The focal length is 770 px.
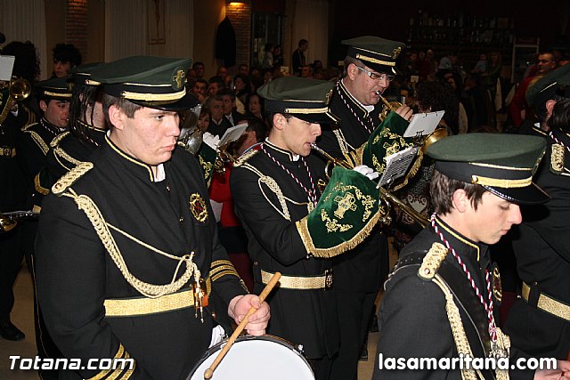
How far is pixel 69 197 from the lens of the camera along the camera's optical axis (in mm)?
2428

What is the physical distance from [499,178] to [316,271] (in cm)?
157

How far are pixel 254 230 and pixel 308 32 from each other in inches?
710

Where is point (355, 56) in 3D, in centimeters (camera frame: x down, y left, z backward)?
(-80, -42, -461)

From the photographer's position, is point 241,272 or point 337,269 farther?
point 241,272

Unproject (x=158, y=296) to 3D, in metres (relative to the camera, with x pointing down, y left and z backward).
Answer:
(0.35, 0.42, -2.54)

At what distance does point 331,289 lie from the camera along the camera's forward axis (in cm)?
377

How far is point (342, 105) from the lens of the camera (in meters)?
4.58

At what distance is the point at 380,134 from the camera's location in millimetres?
4234

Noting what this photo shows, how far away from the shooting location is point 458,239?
228 cm

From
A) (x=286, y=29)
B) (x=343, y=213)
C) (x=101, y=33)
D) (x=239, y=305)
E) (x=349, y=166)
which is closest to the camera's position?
(x=239, y=305)

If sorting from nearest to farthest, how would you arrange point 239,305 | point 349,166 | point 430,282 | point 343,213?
point 430,282, point 239,305, point 343,213, point 349,166

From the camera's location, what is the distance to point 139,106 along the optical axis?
248 cm

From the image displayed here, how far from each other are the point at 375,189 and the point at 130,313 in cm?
125

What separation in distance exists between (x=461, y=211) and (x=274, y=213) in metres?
1.36

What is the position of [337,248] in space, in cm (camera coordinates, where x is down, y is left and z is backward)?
(26, -23, -335)

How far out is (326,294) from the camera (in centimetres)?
372

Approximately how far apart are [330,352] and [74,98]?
168cm

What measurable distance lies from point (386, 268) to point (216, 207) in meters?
1.44

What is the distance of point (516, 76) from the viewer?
20.2m

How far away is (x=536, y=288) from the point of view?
3.64 meters

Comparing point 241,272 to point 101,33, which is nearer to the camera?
point 241,272

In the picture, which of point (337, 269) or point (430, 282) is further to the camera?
point (337, 269)
